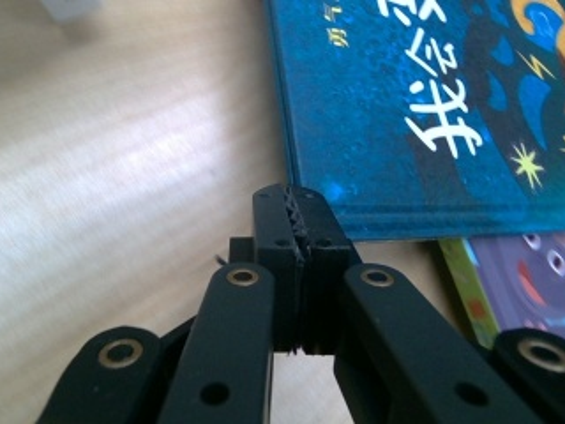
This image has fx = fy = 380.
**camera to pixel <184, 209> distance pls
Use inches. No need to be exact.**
5

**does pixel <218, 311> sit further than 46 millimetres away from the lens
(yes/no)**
Yes

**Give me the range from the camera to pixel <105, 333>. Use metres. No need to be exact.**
0.06

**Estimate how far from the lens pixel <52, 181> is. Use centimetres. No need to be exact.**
10

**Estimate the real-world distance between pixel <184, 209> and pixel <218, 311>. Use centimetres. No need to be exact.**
6

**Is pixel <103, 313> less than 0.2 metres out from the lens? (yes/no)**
Yes

